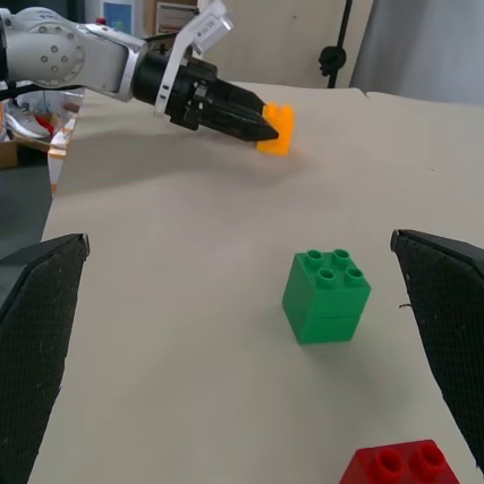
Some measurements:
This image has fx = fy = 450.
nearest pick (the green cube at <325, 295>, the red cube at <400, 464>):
The red cube
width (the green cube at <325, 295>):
5 centimetres
